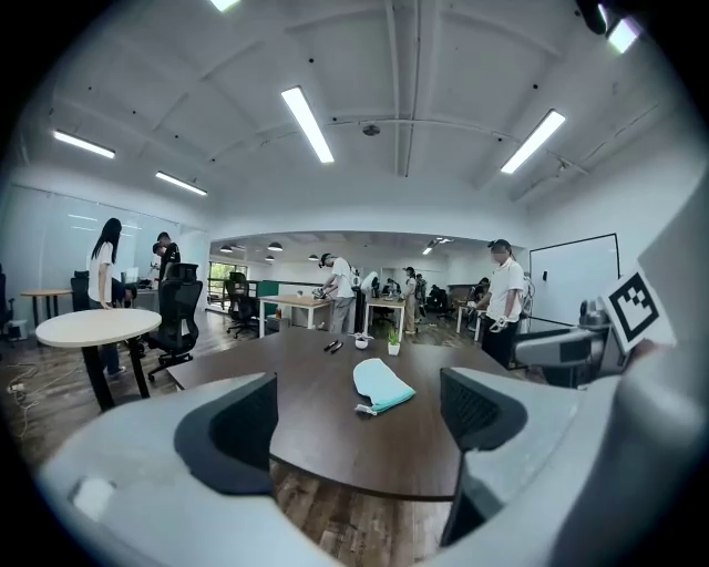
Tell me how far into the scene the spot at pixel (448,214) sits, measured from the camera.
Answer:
Approximately 107.3 in.
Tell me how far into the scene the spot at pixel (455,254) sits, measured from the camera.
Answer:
Approximately 187.3 in.
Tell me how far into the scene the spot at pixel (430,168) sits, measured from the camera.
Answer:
Approximately 101.7 in.
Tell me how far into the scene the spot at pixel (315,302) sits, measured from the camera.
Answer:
Approximately 94.4 in.
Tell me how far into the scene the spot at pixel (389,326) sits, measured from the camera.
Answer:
Approximately 163.8 in.
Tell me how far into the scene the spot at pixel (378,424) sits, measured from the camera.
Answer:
Approximately 12.5 in.
